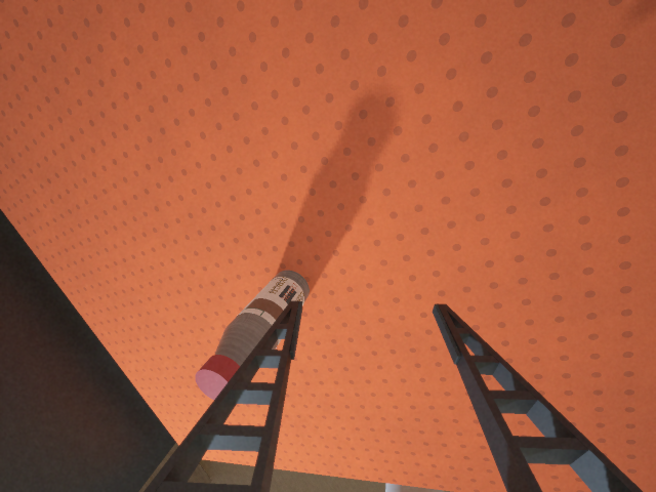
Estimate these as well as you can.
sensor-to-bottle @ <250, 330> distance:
191 mm.
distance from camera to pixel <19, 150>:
320 mm.
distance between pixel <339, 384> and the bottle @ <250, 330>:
186 mm.
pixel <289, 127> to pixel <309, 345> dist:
243 mm.
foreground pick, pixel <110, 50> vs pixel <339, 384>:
Pixel <110, 50>.
